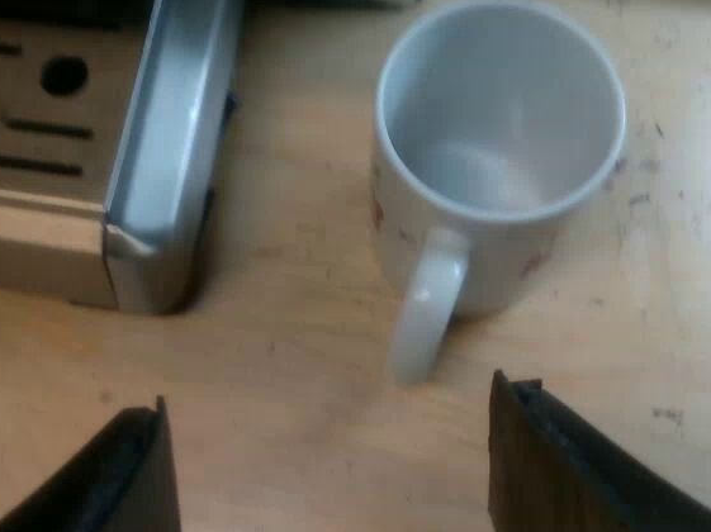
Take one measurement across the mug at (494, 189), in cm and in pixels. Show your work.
Real span ≈ 7.7 cm
Edges: (371, 189), (596, 189)
Apparent span = 596 - 371 = 225 px
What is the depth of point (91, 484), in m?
0.09
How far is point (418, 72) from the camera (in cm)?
28.4
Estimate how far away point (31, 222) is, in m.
0.29
